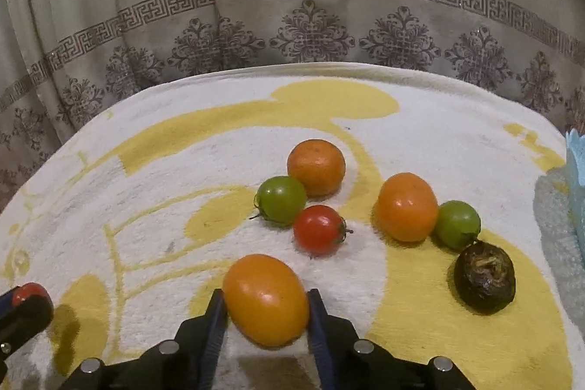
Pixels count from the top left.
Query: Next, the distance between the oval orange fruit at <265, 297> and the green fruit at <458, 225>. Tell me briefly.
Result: Roughly 112 mm in a straight line.
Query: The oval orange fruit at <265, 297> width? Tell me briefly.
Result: Best guess: 34 mm.
